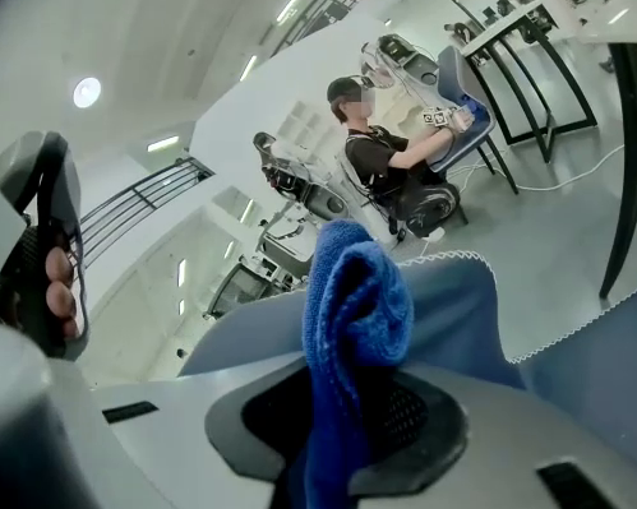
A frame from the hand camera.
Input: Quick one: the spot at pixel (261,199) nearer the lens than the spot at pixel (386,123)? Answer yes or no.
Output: No
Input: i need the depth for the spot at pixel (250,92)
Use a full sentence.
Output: In this image, the depth of the spot at pixel (250,92) is roughly 2.73 metres.
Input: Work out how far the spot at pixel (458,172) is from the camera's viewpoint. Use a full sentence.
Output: The depth at the spot at pixel (458,172) is 1.33 metres.
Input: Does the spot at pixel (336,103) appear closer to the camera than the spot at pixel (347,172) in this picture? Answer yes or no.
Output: Yes
